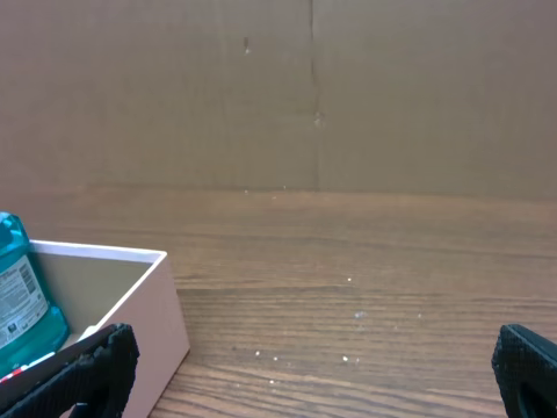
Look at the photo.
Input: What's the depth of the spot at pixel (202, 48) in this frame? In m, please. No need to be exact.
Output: Around 0.57 m.
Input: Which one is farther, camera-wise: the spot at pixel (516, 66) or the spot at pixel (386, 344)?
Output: The spot at pixel (516, 66).
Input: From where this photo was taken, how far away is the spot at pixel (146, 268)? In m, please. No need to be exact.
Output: Around 0.31 m.
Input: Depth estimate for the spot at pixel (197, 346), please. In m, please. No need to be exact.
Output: Around 0.35 m.
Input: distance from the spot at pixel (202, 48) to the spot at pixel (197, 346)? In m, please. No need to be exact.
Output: Around 0.43 m.
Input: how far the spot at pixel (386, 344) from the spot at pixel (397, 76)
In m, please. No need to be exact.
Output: Around 0.37 m.
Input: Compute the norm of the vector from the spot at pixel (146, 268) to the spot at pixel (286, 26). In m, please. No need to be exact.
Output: Around 0.39 m.
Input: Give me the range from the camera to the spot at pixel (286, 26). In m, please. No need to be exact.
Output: Around 0.53 m.
